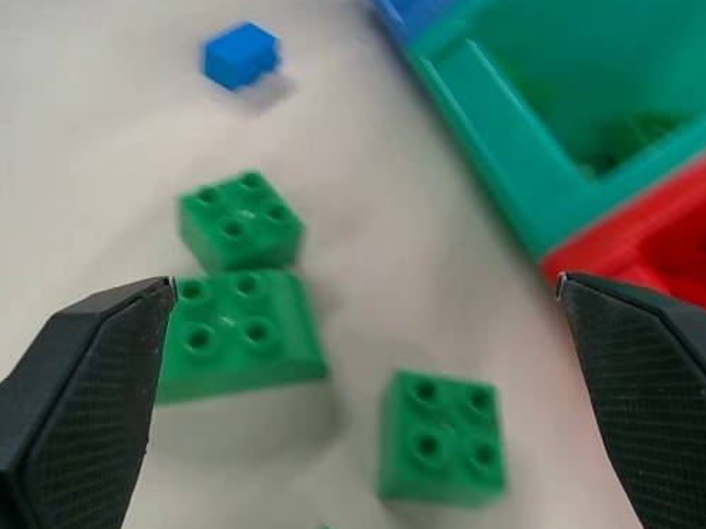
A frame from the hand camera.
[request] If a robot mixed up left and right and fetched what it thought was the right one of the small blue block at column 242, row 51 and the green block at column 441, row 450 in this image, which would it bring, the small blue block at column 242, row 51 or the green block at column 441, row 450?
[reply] the small blue block
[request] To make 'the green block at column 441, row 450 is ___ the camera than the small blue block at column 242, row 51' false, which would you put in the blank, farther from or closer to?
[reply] farther from
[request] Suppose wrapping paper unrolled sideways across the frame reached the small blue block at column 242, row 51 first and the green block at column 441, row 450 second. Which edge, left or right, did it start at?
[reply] left
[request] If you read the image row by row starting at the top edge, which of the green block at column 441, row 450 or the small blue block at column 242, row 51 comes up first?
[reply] the small blue block
